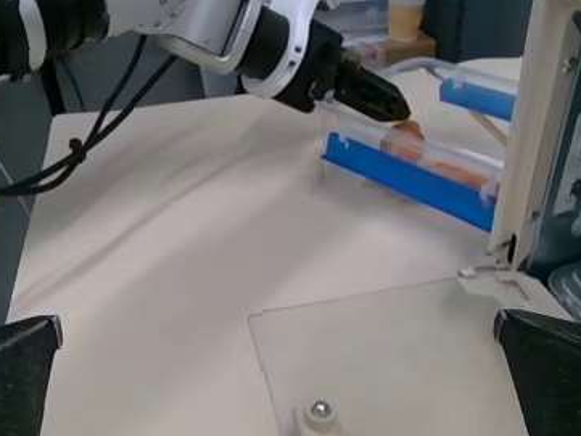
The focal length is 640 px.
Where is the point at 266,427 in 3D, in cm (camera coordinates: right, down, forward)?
(-1.2, 10.3, 30.6)

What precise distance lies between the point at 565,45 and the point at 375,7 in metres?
0.794

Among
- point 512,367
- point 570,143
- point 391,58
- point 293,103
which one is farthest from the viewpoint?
point 391,58

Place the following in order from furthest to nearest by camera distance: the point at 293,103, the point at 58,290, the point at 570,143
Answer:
the point at 293,103 → the point at 58,290 → the point at 570,143

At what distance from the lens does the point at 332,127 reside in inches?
18.83

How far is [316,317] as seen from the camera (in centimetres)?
37.6

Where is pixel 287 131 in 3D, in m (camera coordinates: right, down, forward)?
(-0.004, -0.078, 0.588)

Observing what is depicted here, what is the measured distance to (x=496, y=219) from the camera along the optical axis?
359 millimetres

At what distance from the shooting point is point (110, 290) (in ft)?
1.329

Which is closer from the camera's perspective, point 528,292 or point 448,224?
point 528,292

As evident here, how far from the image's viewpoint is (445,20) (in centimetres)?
106.5

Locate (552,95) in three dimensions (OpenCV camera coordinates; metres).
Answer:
(0.123, -0.057, 0.314)

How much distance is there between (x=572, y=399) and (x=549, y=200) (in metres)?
0.284

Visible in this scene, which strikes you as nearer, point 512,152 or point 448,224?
point 512,152

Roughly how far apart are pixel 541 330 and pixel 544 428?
1.4 centimetres

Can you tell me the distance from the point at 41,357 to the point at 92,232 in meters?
0.386

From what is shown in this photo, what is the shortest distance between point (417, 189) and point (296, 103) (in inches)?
5.04

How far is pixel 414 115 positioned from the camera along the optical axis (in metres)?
0.610

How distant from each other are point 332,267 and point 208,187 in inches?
5.53

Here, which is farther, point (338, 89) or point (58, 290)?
point (338, 89)

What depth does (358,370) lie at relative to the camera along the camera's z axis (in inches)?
13.27

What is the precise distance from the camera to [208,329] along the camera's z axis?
37.1 centimetres

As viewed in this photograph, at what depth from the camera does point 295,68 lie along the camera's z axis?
46.9cm
